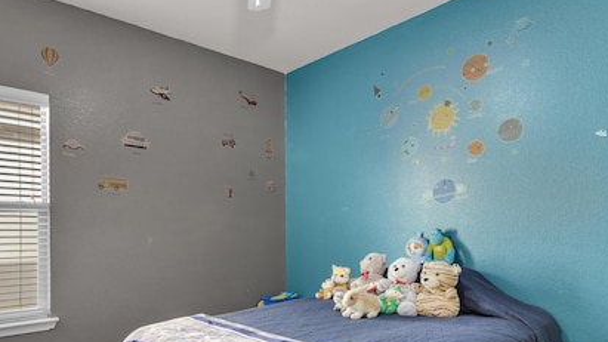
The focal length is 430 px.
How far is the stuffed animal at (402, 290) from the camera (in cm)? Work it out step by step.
Endpoints: (400, 257), (400, 315)
True size: about 36.7 cm
Size in the image = 315 - 257 = 58 px
Distance = focal length * true size / size in the image = 430 * 36.7 / 58 = 272.1 cm
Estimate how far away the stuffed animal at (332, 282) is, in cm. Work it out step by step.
Endpoints: (346, 266), (326, 299)
True size: about 26.8 cm
Size in the image = sqrt((346 - 326)^2 + (299 - 266)^2) = 39 px
Distance = focal length * true size / size in the image = 430 * 26.8 / 39 = 295.5 cm
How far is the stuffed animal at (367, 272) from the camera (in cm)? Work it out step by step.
Endpoints: (350, 287), (385, 254)
True size: about 33.0 cm
Size in the image = sqrt((385 - 350)^2 + (287 - 254)^2) = 48 px
Distance = focal length * true size / size in the image = 430 * 33.0 / 48 = 295.6 cm
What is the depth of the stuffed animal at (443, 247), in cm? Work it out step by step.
Endpoints: (441, 229), (441, 261)
True size: about 21.0 cm
Size in the image = 261 - 229 = 32 px
Distance = focal length * true size / size in the image = 430 * 21.0 / 32 = 282.2 cm
